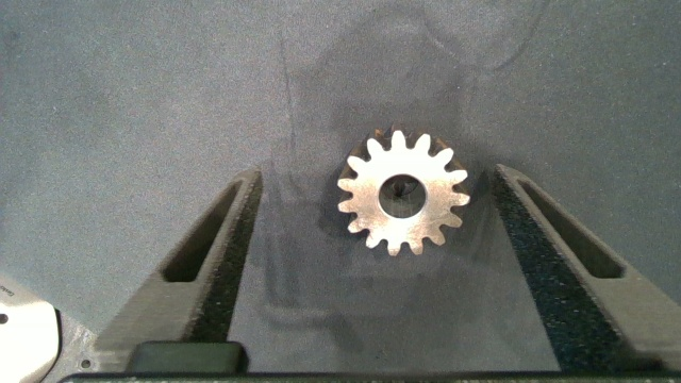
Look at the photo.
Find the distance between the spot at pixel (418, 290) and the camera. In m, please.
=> 0.147 meters
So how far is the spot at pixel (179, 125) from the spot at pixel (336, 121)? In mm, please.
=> 63 millimeters
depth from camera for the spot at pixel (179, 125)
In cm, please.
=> 13.6 centimeters
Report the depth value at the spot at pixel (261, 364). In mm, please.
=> 170 millimeters
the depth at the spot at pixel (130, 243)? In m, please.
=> 0.157 meters
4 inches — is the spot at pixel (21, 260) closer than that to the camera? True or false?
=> False
